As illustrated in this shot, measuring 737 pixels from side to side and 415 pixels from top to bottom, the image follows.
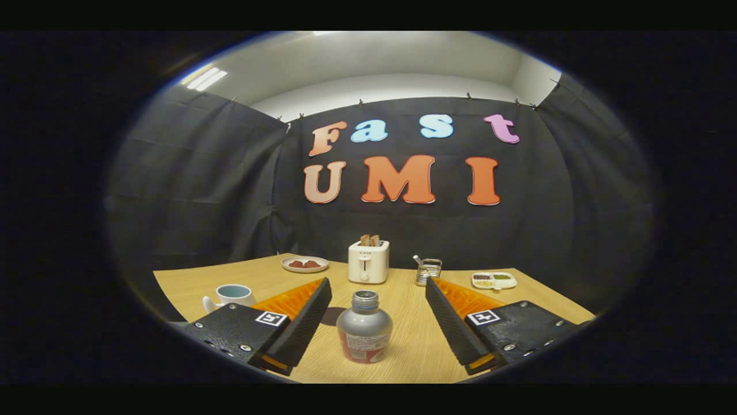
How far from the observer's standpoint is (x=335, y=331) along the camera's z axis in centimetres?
30.7

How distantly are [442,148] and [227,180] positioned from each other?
3.807 ft

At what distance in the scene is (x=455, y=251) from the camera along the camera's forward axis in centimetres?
81.0

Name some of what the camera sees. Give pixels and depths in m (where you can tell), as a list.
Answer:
- dark round coaster [332, 316]: 0.372 m
- round plate [305, 264]: 0.814 m
- white cup [232, 295]
- bottle [365, 327]: 0.178 m
- white toaster [368, 261]: 0.596 m
- wooden worktop [414, 346]: 0.254 m

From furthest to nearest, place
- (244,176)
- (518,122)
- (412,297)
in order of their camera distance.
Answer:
(244,176), (518,122), (412,297)

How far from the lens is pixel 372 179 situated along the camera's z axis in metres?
0.95

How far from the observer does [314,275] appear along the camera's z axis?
0.70m

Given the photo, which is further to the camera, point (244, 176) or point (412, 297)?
point (244, 176)

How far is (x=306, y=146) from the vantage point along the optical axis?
3.653 ft

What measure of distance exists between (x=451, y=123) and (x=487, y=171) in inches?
13.57

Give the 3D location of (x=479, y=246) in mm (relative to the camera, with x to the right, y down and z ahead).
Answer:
(491, 167, 772)

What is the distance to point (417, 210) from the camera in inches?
34.31

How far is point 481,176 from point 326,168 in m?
0.83

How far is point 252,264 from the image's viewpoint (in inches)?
28.05

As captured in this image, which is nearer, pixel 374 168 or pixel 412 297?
pixel 412 297

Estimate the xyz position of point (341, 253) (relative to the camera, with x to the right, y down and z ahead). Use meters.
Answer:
(-0.178, 0.244, 1.008)

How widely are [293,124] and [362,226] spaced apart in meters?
1.00

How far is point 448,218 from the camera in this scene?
823mm
